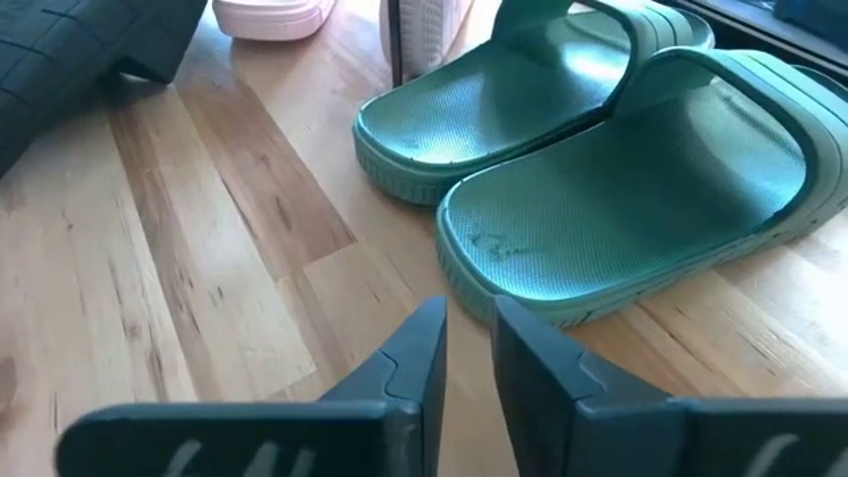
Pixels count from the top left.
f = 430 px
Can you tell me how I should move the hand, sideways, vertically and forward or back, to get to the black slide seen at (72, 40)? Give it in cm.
Left: 20.4cm, then up: 7.6cm, then forward: 15.6cm.

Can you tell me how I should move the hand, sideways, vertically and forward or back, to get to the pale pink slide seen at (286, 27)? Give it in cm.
Left: 11.8cm, then up: 9.2cm, then forward: 25.3cm.

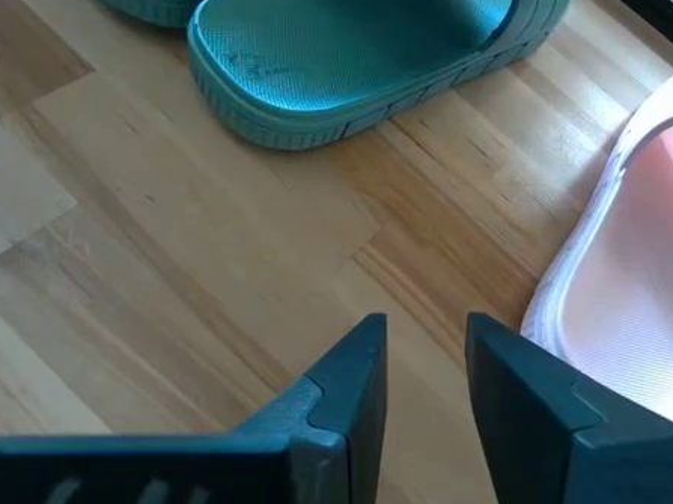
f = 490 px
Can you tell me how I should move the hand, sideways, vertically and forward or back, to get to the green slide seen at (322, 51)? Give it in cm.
Left: 4.0cm, then up: 6.3cm, then forward: 14.3cm.

